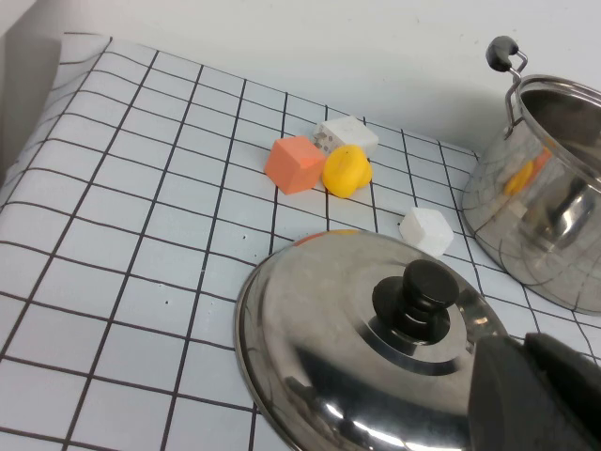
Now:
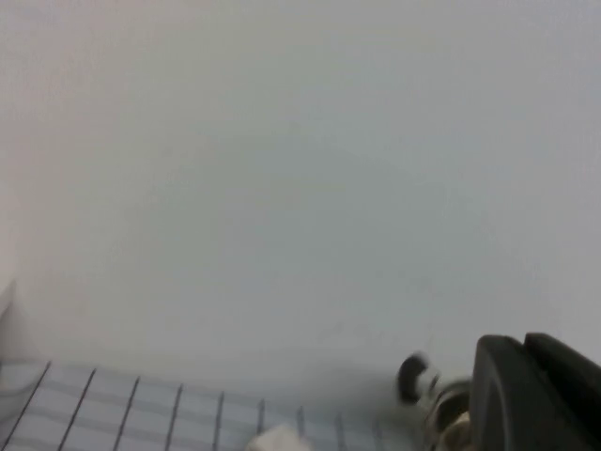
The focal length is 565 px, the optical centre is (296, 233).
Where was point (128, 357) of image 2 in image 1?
[191, 41]
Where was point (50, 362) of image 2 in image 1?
[112, 37]
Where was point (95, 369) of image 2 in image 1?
[158, 51]
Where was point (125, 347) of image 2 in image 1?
[188, 28]
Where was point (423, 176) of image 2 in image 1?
out of view
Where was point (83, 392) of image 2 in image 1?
[148, 65]
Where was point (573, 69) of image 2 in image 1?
out of view
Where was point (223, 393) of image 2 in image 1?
[286, 91]
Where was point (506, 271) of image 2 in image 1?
out of view
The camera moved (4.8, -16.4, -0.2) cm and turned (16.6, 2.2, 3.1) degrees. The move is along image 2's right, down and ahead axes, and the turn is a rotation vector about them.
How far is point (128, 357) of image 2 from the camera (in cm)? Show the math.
Same point in image 1: (191, 41)
Lens distortion: small
With the camera's turn undone = (191, 41) rotated by (-16.6, -2.2, -3.1) degrees = (169, 217)
Parallax in y = 217 - 357 = -140 px
Pixels from centre = 217 - 233 = -16 px
Depth = (focal length * move down - pixels from centre * move ahead) / parallax = (565 * (-16.4) - (-16) * (-0.2)) / (-140) = (-9266 - 3.2) / (-140) = -9269.2 / (-140) = 66.2 cm
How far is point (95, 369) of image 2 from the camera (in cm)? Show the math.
Same point in image 1: (158, 51)
Lens distortion: small
With the camera's turn undone = (158, 51) rotated by (-16.6, -2.2, -3.1) degrees = (137, 228)
Parallax in y = 228 - 369 = -141 px
Pixels from centre = 228 - 233 = -5 px
Depth = (focal length * move down - pixels from centre * move ahead) / parallax = (565 * (-16.4) - (-5) * (-0.2)) / (-141) = (-9266 - 1) / (-141) = -9267 / (-141) = 65.7 cm
